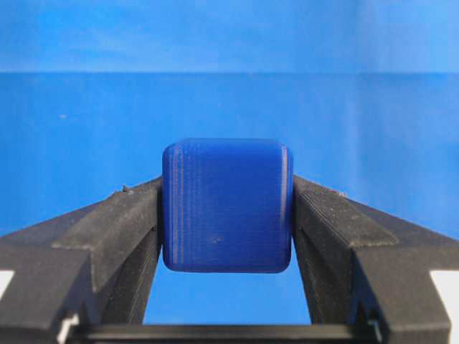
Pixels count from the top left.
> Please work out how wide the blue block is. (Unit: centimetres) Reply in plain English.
The span of the blue block from edge to edge is 3.9 centimeters.
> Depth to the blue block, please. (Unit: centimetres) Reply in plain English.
The camera's distance to the blue block comes out to 13.5 centimeters.
